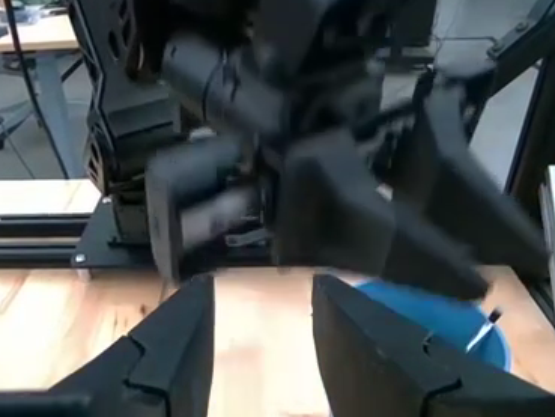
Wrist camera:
Give me the range from the camera to the point at (369, 346). Use millimeters. Answer in JSON.
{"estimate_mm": 75}

Depth to the point at (254, 286), please. Use millimeters. Answer in JSON.
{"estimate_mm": 456}

Between the point at (236, 386) and the point at (399, 128), what's closest to the camera? Answer in JSON.
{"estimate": "point at (399, 128)"}

Between the point at (361, 94) and the point at (262, 328), which is nearer the lens? Answer in JSON.
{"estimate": "point at (361, 94)"}

Checking: how far is the point at (254, 286) from the point at (369, 346) (millimeters)? Answer in JSON.
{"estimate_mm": 387}

What's the camera's distance to the point at (429, 57) (millimeters)? Answer in JSON.
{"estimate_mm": 3718}

What's the straight distance from the point at (429, 57) over to the point at (236, 386) (millimeters)? Answer in JSON.
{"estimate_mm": 3749}

